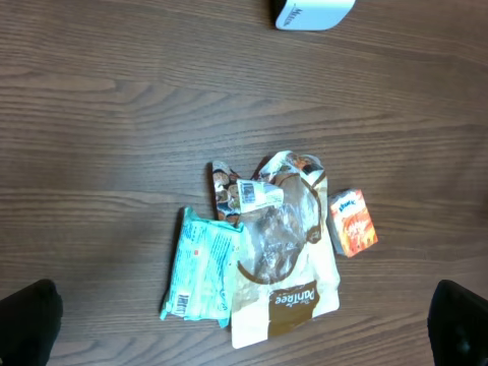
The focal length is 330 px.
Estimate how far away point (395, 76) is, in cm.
46.7
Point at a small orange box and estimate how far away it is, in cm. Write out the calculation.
Pixel: (353, 234)
Opposite edges: (338, 194), (359, 251)
Apparent size = √((359 − 338)² + (251 − 194)²) = 61 px
Real size ≈ 7.7 cm
Distance from the camera = focal length × real size ÷ apparent size = 330 × 7.7 ÷ 61 = 41.7 cm
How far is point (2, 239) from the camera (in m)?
0.33
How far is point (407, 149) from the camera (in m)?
0.47
